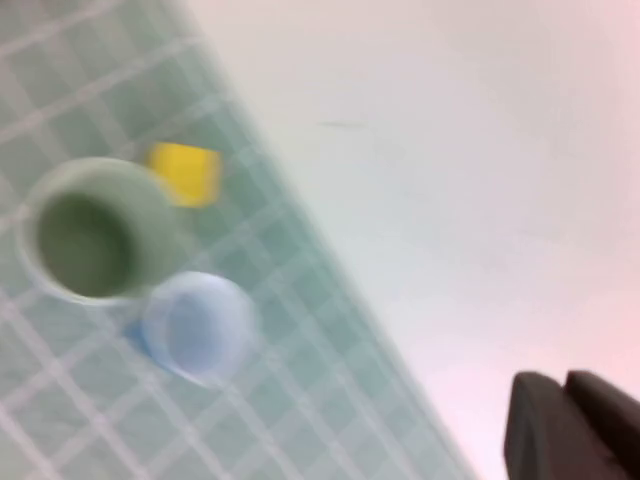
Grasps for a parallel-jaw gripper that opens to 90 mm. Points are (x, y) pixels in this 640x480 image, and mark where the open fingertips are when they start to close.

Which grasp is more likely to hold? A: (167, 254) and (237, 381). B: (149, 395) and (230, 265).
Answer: A

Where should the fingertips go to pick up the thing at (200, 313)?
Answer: [[177, 257], [222, 388]]

